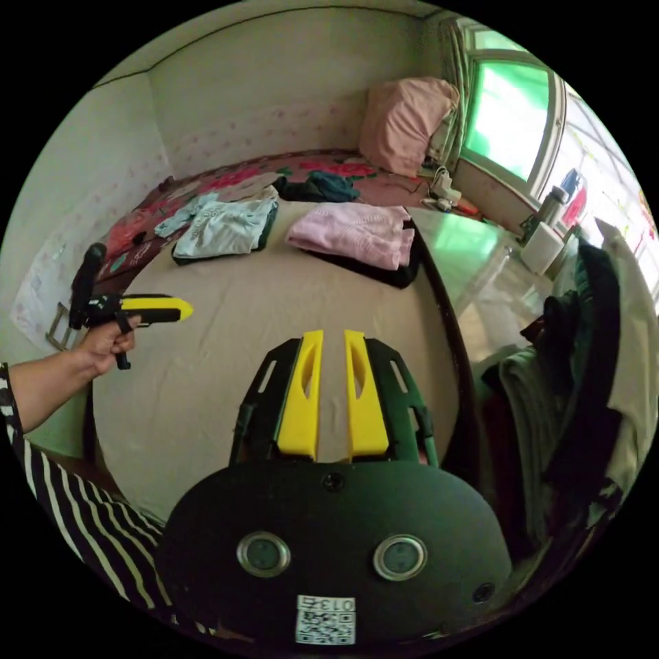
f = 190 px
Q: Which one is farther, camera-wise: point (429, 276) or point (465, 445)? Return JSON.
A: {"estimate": "point (429, 276)"}
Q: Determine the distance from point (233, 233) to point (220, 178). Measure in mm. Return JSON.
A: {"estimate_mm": 1379}
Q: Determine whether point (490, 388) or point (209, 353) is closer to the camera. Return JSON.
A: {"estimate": "point (490, 388)"}
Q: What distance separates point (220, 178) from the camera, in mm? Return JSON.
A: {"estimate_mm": 1083}
